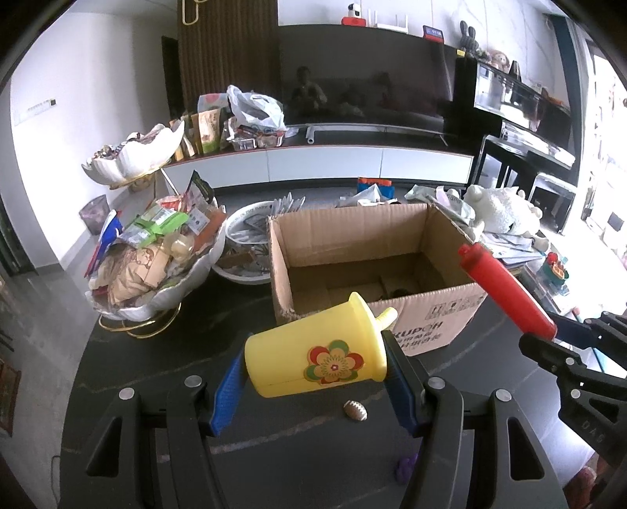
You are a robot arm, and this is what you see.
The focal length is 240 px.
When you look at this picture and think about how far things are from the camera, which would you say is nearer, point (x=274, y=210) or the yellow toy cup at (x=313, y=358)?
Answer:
yellow toy cup at (x=313, y=358)
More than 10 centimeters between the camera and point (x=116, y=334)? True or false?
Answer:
True.
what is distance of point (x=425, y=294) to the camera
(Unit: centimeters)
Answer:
19.3
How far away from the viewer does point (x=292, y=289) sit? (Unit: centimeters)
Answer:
36.5
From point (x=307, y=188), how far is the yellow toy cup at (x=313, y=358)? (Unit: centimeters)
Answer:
146.7
